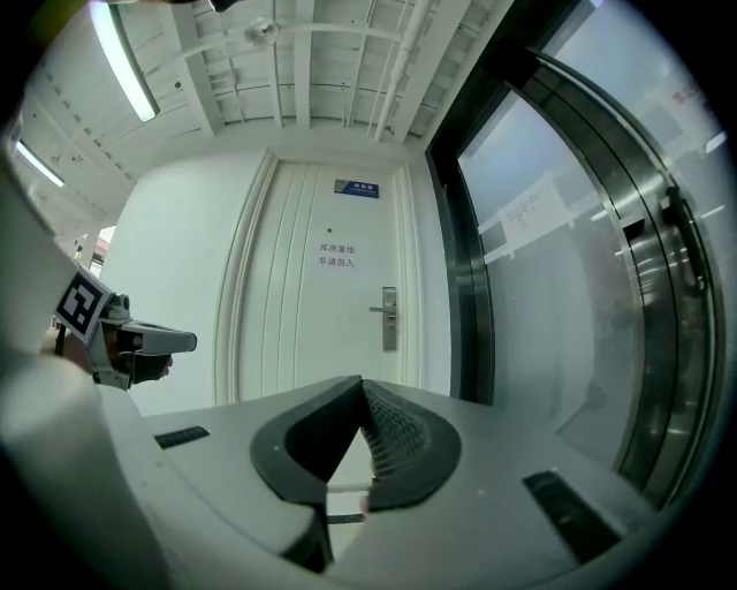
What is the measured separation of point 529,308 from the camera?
1.908 ft

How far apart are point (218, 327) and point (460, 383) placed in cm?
123.5

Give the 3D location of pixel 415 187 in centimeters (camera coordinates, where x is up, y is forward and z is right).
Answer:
(72.3, 107.0, 33.1)

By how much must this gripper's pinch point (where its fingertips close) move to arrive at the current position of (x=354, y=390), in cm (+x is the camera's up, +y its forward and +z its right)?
(-0.3, -1.5, 0.0)

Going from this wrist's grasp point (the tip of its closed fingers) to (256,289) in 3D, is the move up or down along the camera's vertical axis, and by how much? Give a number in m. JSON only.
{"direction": "up", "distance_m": 0.064}

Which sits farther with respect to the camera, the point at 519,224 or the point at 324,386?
the point at 519,224

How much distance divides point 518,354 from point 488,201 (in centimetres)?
80.6

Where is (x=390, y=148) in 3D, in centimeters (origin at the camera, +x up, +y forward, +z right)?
(112.0, 111.8, 18.5)

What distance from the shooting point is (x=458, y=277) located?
908 mm

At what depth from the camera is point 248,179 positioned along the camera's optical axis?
0.830 meters

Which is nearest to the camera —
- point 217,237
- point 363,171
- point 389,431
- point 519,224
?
point 389,431

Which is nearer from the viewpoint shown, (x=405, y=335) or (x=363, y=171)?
(x=405, y=335)

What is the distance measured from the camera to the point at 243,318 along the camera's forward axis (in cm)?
73.6

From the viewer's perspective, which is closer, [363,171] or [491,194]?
[491,194]

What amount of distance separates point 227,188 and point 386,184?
1.023m

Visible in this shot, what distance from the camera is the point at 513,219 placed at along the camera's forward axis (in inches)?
25.65

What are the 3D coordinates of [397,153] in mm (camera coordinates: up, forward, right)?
(1063, 1119, 236)

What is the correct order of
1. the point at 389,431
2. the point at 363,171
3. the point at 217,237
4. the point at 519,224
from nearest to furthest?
the point at 389,431 → the point at 519,224 → the point at 217,237 → the point at 363,171

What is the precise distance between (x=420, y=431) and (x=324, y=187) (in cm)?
118.2

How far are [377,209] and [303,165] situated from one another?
58.7 cm

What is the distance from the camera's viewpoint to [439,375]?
0.844 m

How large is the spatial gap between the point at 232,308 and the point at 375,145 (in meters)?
1.435

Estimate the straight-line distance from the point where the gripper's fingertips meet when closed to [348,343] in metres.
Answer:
0.748

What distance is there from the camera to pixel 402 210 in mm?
992

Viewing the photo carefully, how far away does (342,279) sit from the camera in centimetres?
87.9

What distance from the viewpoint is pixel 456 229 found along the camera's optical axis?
979mm

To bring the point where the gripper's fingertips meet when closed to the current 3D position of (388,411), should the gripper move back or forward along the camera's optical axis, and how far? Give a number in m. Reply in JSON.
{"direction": "back", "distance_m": 0.033}
